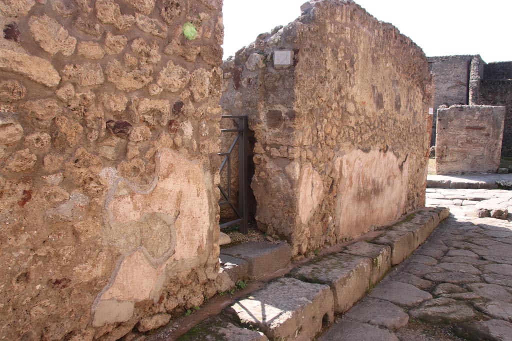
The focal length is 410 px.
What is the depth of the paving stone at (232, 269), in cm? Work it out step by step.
Edge pixels: (220, 253), (243, 280)
Actual size ≈ 22.8 cm
Size in the image = √((243 − 220)² + (280 − 253)²) = 35 px
Depth = focal length × actual size / size in the image = 410 × 22.8 / 35 = 267.1 cm
